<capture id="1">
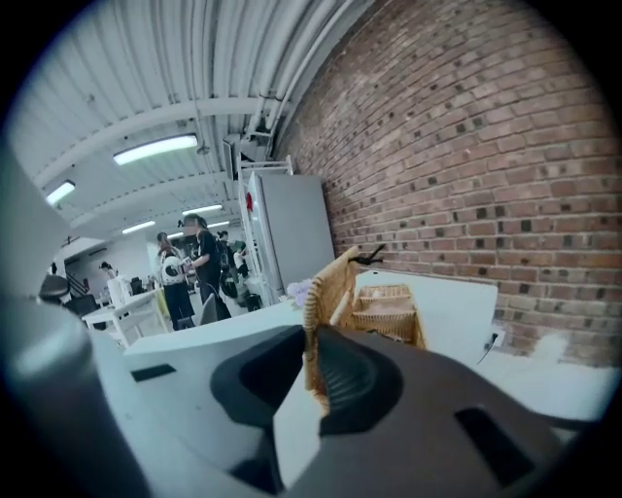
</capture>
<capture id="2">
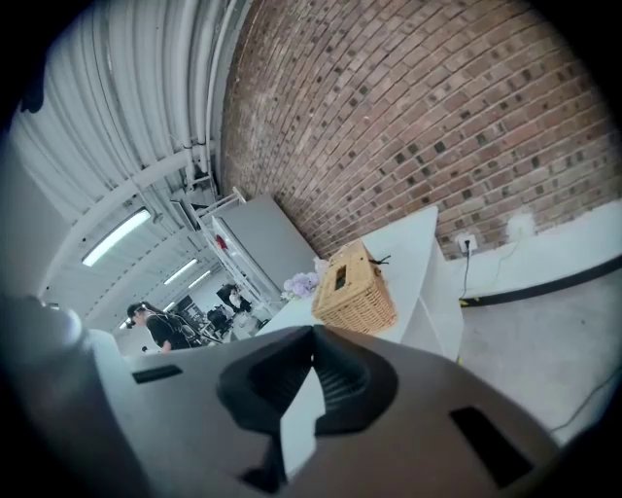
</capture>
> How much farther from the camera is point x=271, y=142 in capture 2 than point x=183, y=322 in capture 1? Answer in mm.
204
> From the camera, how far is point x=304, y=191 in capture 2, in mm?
1095
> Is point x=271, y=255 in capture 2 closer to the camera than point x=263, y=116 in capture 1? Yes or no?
Yes
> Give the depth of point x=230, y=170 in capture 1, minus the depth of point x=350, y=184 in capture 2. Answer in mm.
1628
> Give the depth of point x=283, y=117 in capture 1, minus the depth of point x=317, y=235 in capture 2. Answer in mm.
292
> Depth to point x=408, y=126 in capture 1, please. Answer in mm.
516
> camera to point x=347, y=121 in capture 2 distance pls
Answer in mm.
606
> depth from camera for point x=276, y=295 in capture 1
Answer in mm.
1035
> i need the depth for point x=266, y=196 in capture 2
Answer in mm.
1280
